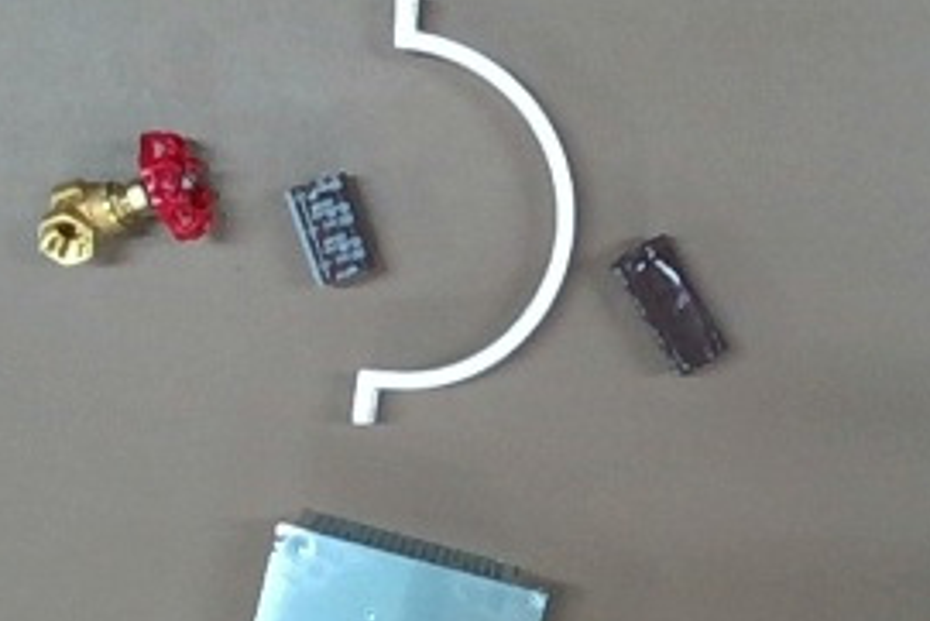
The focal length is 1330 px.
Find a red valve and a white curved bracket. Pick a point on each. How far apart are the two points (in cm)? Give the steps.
Red valve: at (173, 173), depth ≈ 58.7 cm
White curved bracket: at (410, 36), depth ≈ 59.7 cm
Gap across the image ≈ 12.2 cm
Depth gap = 59.7 - 58.7 = 1.0 cm
Distance = sqrt(gap across the image^2 + depth gap^2) = sqrt(12.2^2 + 1.0^2) = 12.2 cm
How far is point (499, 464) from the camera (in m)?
0.65
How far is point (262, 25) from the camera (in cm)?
61.4
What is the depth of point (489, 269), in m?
0.63
